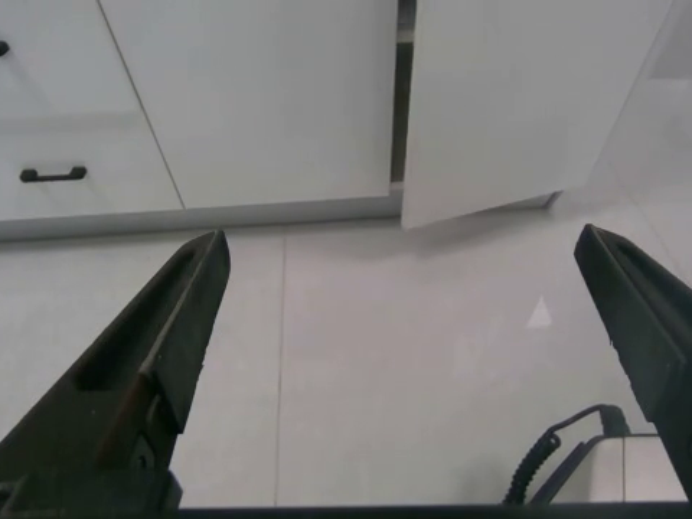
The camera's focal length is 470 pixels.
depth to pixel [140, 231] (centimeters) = 99
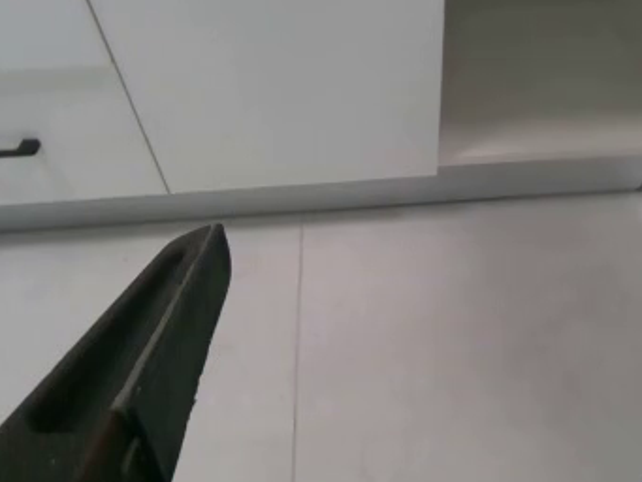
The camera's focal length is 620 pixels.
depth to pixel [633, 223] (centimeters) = 91
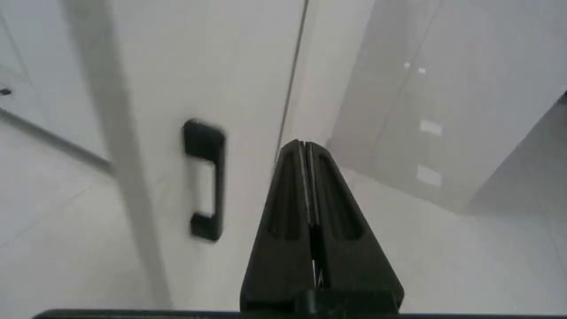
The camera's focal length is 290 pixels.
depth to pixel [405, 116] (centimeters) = 96
